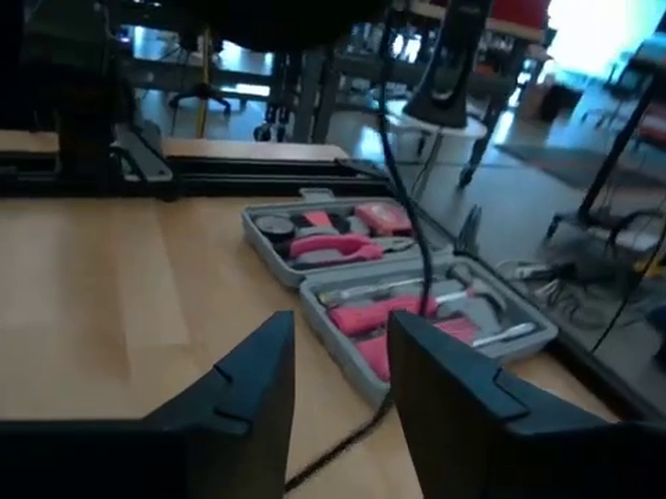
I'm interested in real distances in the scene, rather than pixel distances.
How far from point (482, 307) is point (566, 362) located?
8.2 centimetres

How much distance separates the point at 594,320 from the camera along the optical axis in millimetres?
1996

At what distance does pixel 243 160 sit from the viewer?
0.579 meters

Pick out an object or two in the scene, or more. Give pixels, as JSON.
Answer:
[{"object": "cord", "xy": [425, 264]}]

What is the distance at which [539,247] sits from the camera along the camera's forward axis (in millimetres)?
2507

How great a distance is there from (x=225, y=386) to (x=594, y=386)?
400mm

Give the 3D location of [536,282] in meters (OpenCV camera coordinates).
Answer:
(0.941, 0.152, 2.172)

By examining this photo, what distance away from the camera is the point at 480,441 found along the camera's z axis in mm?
64

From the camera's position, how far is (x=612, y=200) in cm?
311.4

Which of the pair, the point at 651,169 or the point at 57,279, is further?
the point at 651,169

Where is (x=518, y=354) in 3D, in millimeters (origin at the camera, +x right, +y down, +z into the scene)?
(148, 85, 375)

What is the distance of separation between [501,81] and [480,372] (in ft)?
9.536

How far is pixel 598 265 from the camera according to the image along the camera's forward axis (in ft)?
7.985

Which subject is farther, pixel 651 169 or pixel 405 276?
pixel 651 169

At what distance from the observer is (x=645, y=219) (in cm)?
246.2

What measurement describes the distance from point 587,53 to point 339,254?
4.621 meters

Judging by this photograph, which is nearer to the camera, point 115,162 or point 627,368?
point 115,162

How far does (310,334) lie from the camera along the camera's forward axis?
358mm
